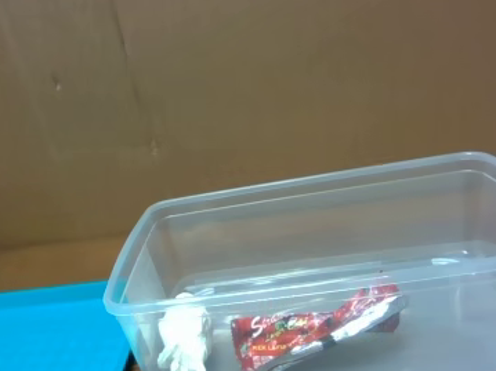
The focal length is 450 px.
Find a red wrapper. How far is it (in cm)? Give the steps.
Position in the image: (278, 339)
Endpoints: (235, 352), (400, 311)
Apparent size = √((400 - 235)² + (352 - 311)²) = 170 px
Physical size ≈ 10.8 cm
Depth = focal length × physical size / apparent size = 450 × 10.8 / 170 = 28.6 cm
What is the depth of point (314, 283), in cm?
26.6
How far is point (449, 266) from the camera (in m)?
0.256
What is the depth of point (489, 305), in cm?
26.9
